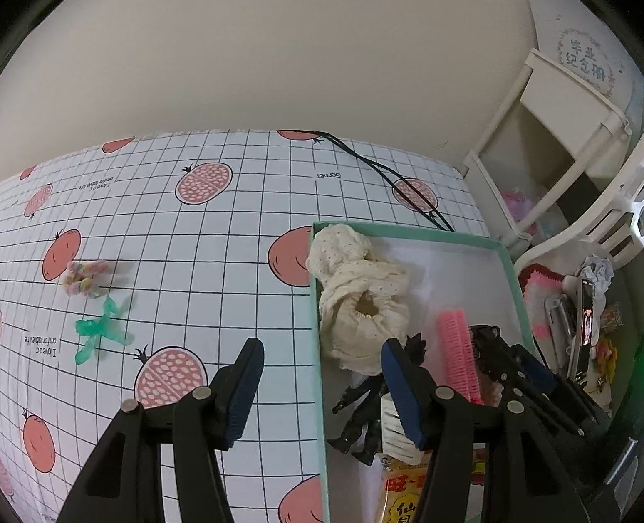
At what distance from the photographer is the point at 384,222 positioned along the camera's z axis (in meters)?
0.234

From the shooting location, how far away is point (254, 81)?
235 millimetres

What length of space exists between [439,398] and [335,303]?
3.58 inches

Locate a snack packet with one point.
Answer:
(399, 500)

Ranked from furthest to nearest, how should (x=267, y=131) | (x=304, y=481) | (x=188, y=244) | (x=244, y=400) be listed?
1. (x=267, y=131)
2. (x=188, y=244)
3. (x=304, y=481)
4. (x=244, y=400)

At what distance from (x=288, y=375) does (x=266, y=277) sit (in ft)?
0.233

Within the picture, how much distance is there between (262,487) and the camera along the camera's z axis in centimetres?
11.1

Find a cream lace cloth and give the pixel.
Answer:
(360, 292)

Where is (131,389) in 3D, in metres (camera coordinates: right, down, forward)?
(-0.131, 0.085, 0.122)

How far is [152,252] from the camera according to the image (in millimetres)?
173

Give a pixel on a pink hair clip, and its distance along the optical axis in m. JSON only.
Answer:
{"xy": [457, 346], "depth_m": 0.173}

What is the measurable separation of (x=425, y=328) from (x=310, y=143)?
0.226 metres

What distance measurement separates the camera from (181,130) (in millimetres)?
260

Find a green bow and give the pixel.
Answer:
(100, 334)

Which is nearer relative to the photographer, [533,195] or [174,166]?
[174,166]

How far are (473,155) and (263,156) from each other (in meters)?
0.336

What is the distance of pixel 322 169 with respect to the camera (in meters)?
0.250

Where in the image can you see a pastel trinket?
[83, 278]

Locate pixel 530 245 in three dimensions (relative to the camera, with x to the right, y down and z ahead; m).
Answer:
(0.306, -0.030, 0.285)

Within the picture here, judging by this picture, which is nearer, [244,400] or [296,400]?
[244,400]

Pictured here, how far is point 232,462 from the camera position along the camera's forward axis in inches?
4.55

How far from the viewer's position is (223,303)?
0.545ft
